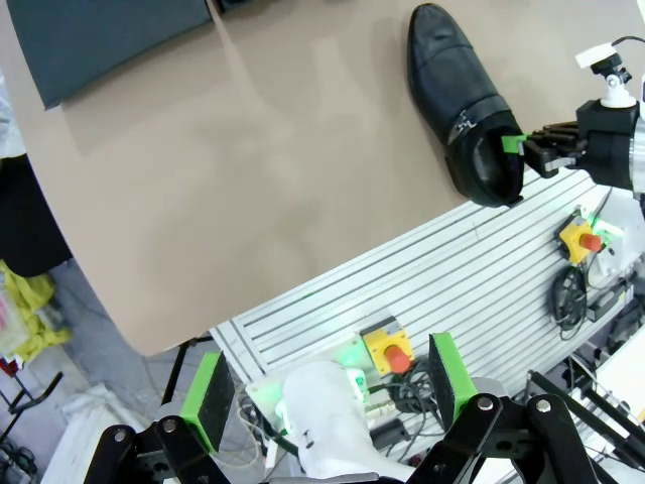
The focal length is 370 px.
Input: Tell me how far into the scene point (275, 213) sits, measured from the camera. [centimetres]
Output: roughly 44.9 cm
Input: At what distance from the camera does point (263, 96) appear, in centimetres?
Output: roughly 40.8 cm
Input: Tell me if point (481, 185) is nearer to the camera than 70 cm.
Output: yes
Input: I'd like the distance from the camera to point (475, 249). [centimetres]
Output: roughly 68.3 cm
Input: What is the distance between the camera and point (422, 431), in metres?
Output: roughly 0.771 m
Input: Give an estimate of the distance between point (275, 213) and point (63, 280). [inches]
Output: roughly 51.7 in
